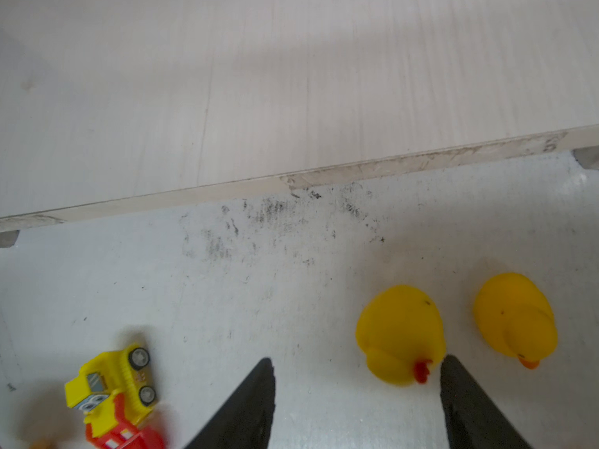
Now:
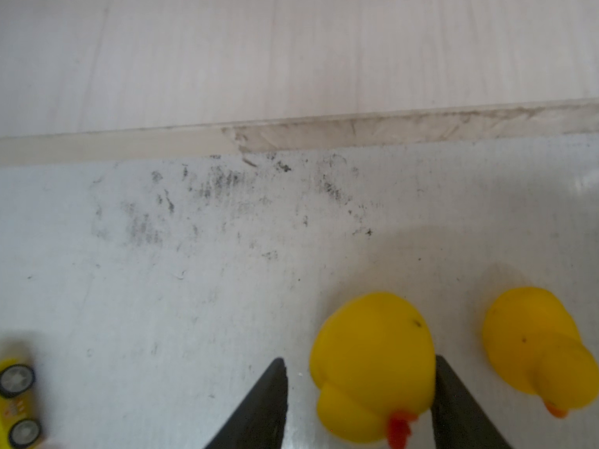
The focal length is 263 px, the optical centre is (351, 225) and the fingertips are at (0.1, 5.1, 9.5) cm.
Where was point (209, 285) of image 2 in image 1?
[266, 286]
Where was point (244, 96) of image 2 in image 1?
[291, 156]
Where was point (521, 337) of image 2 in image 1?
[500, 310]
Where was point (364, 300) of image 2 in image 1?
[389, 291]
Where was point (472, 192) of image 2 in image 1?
[462, 203]
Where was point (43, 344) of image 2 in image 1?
[154, 334]
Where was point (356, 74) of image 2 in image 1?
[360, 136]
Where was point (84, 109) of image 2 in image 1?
[199, 172]
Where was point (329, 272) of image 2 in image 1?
[353, 272]
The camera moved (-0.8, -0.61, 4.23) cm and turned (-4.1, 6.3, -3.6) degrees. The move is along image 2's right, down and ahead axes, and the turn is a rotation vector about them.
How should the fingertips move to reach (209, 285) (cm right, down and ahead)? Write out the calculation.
Same point in image 1: (266, 286)
Lens distortion: small
With the camera's turn undone = (266, 286) rotated by (4.1, -6.3, 3.6) degrees = (231, 262)
Disparity in y = 262 - 285 = -23 px
Pixels from centre = 262 - 225 = 37 px
Depth = (focal length * move down - pixels from centre * move ahead) / disparity = (263 * (-0.61) - 37 * 4.23) / (-23) = (-160.43 - 156.51) / (-23) = -316.94 / (-23) = 13.8 cm
Right of the camera ~ -7.5 cm
Down from the camera ~ 3.0 cm
From the fingertips = (right, down, depth) - fingertips = (-7.5, 3.0, 13.8) - (0.1, 5.1, 9.5) = (-7.6, -2.1, 4.3) cm
Would the fingertips close on that exact spot? no
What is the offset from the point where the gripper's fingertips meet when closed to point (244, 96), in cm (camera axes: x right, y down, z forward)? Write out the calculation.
Same point in image 1: (291, 156)
Lens distortion: small
With the camera's turn undone = (291, 156) rotated by (4.1, -6.3, 3.6) degrees = (263, 128)
Disparity in y = 128 - 96 = 32 px
Pixels from centre = 128 - 225 = -97 px
Depth = (focal length * move down - pixels from centre * move ahead) / disparity = (263 * (-0.61) - (-97) * 4.23) / 32 = (-160.43 - (-410.31)) / 32 = 249.88 / 32 = 7.8 cm
Right of the camera ~ -3.2 cm
Down from the camera ~ -3.6 cm
From the fingertips = (right, down, depth) - fingertips = (-3.2, -3.6, 7.8) - (0.1, 5.1, 9.5) = (-3.3, -8.7, -1.7) cm
Would the fingertips close on that exact spot? no
